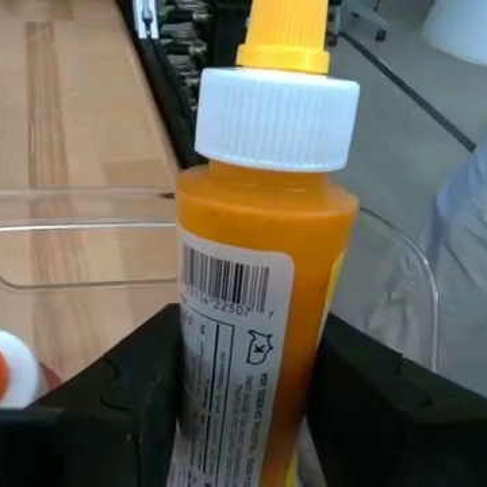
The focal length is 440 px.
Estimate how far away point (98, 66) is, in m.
0.389
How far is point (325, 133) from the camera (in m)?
0.070
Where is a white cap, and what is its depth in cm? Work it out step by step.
Pixel: (276, 115)
Endpoints: (197, 112), (352, 129)
Apparent size = sqrt((352 - 197)^2 + (129 - 112)^2) = 156 px
True size: about 2.6 cm
Distance from the camera = focal length * true size / apparent size = 440 * 2.6 / 156 = 7.3 cm
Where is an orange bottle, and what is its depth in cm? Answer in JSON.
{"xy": [265, 214], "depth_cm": 6.9}
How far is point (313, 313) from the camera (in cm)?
7.7
